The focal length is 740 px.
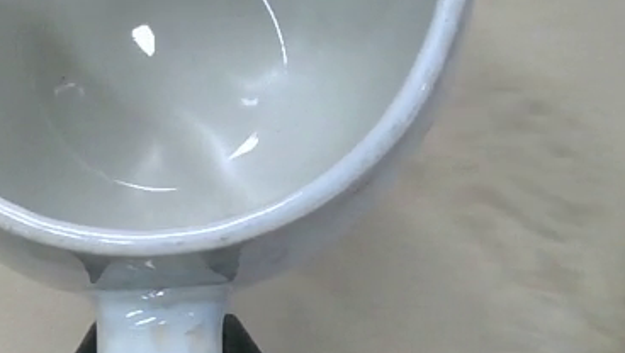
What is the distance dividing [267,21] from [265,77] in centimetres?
1.1

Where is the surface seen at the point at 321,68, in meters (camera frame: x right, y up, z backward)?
(0.001, 0.020, -0.145)

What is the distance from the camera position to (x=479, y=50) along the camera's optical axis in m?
0.305

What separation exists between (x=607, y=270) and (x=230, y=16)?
213 millimetres

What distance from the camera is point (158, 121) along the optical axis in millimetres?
143

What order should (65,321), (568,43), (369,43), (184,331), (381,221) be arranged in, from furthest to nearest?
(568,43) > (381,221) > (65,321) > (369,43) > (184,331)

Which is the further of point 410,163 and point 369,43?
point 410,163

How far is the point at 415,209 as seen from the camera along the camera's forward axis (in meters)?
0.289

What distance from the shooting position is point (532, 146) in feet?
1.000

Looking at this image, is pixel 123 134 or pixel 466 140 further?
pixel 466 140

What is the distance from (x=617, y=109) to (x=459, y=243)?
85 mm

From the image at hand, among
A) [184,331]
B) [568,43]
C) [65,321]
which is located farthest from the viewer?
[568,43]

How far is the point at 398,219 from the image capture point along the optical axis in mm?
286

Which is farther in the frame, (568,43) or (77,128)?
(568,43)

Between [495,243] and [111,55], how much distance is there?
192mm

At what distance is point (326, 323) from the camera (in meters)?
0.273

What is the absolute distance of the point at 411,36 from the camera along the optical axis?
0.393 ft

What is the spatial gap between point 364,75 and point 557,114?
19.6 centimetres

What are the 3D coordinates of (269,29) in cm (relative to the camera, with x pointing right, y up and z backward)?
(-0.9, 2.9, -15.1)

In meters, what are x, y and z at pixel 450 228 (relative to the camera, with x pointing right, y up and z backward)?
(0.051, -0.020, -0.291)

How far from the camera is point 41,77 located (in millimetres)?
137

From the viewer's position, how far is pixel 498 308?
292mm
